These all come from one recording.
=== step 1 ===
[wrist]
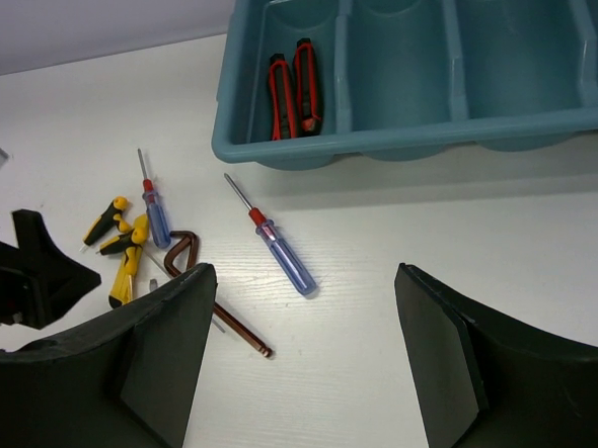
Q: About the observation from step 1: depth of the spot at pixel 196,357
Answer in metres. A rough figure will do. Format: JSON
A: {"result_m": 0.13}
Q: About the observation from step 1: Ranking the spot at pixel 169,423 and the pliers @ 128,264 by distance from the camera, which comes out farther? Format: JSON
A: {"result": "pliers @ 128,264"}
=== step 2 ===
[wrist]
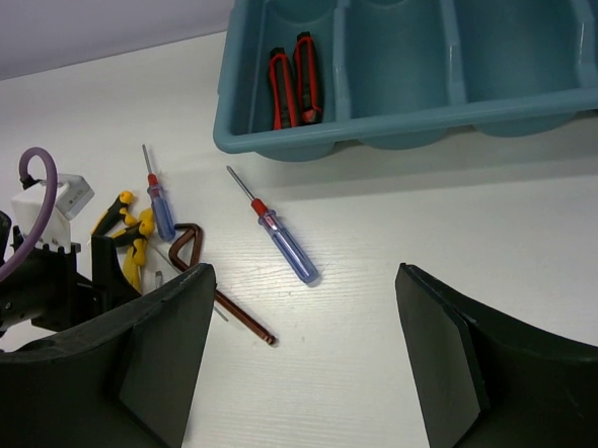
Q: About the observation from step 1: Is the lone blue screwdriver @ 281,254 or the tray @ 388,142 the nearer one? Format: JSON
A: {"result": "tray"}
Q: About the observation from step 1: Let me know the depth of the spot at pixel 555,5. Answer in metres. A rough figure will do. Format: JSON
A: {"result_m": 0.42}
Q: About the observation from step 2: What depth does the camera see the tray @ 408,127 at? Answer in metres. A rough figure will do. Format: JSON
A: {"result_m": 0.37}
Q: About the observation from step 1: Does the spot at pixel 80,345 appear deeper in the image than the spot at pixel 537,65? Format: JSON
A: {"result": false}
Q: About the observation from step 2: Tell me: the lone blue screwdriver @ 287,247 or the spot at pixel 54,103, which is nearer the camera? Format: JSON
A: {"result": "lone blue screwdriver @ 287,247"}
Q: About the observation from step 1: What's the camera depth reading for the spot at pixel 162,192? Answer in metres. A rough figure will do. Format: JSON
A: {"result_m": 0.53}
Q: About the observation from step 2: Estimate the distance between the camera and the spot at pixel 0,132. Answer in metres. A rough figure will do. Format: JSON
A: {"result_m": 0.71}
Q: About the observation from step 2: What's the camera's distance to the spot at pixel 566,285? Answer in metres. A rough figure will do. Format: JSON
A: {"result_m": 0.36}
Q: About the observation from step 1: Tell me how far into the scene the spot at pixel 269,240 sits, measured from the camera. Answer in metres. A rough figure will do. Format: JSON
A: {"result_m": 0.45}
